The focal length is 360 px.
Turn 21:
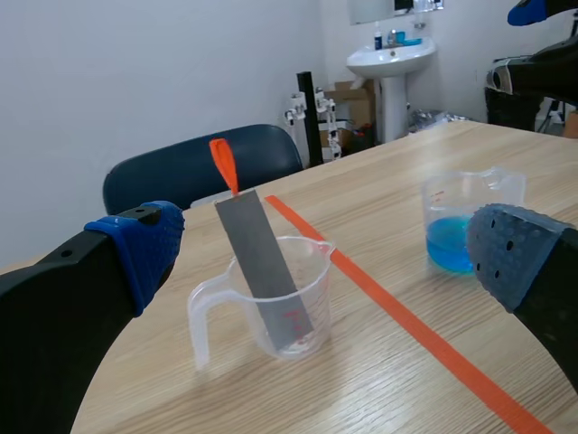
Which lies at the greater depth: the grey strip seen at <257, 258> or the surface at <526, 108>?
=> surface at <526, 108>
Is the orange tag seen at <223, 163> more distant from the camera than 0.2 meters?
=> yes
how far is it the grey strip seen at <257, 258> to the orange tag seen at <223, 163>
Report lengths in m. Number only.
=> 0.09
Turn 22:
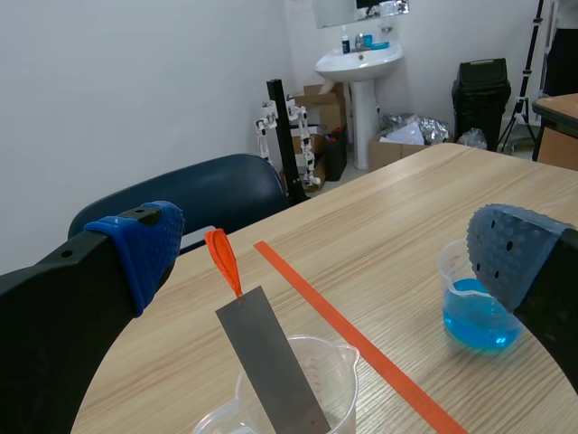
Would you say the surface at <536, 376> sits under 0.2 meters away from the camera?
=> no
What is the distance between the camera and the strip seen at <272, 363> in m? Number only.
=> 0.28
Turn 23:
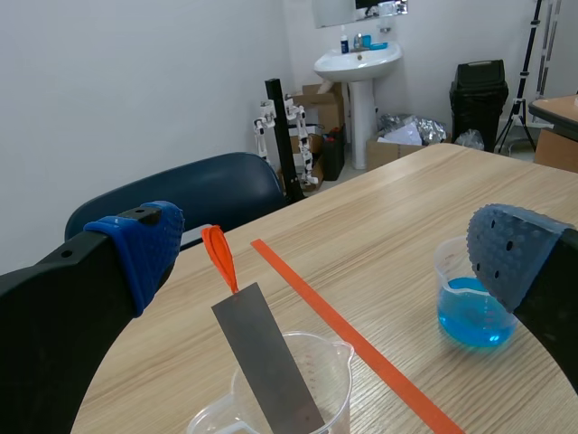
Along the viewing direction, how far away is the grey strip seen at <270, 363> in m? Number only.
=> 0.29
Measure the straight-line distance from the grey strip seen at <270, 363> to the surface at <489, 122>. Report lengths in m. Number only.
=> 2.39
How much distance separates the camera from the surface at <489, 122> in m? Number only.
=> 2.19
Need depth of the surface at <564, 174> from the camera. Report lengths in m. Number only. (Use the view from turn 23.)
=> 0.63
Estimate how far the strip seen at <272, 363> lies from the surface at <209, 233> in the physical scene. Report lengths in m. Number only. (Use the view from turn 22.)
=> 0.12
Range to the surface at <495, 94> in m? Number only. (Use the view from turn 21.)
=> 2.14
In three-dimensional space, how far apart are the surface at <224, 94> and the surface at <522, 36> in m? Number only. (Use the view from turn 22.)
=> 1.74
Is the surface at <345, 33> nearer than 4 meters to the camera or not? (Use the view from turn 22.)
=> yes
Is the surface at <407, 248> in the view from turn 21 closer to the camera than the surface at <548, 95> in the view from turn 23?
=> yes
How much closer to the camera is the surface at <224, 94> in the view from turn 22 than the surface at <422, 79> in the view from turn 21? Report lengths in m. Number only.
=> 0.74
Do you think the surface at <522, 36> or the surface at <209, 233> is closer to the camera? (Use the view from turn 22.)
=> surface at <209, 233>
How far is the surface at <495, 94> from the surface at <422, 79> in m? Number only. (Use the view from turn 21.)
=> 0.51
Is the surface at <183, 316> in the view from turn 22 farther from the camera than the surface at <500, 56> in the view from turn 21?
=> no
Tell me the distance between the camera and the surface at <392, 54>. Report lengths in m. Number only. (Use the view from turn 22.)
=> 2.15
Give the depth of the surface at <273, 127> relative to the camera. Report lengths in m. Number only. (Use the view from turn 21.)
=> 0.82
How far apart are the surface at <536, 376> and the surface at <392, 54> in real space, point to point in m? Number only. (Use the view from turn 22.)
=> 2.20
